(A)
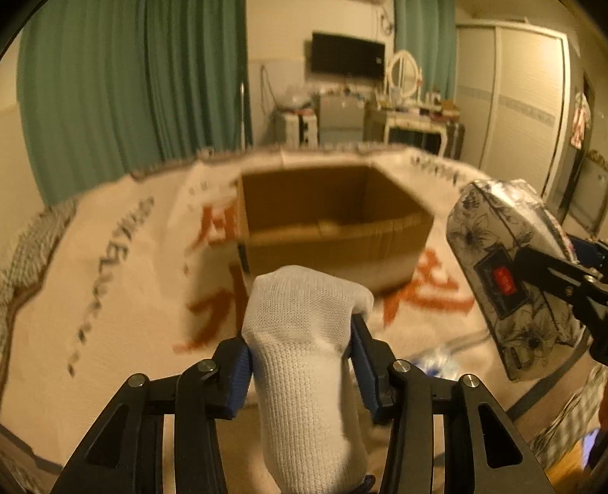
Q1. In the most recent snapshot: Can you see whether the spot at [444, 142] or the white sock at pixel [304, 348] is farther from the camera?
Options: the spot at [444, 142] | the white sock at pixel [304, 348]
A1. the spot at [444, 142]

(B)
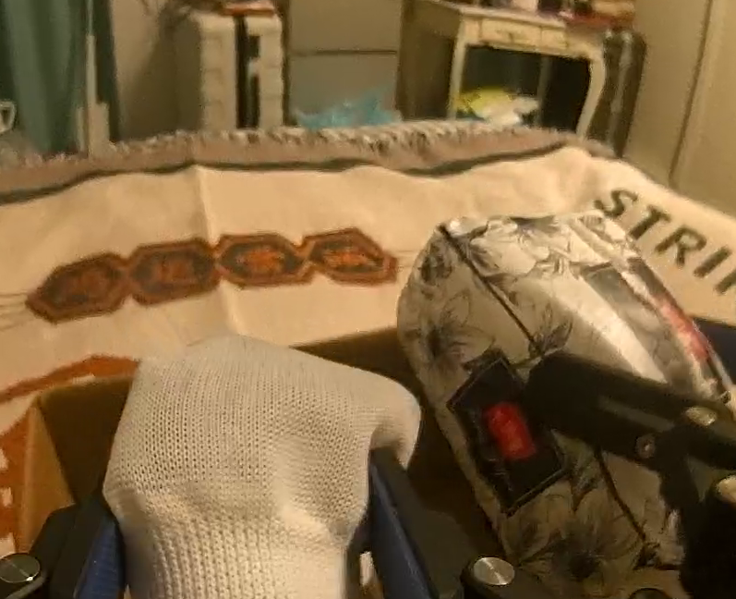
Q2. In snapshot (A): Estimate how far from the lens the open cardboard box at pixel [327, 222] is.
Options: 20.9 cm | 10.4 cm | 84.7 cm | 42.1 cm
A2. 42.1 cm

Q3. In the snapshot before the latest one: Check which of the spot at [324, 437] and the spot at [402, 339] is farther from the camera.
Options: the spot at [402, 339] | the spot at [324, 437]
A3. the spot at [402, 339]

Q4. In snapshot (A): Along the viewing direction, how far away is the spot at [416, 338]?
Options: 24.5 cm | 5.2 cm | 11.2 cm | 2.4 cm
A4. 24.5 cm

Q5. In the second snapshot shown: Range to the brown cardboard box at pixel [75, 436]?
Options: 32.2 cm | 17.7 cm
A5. 17.7 cm

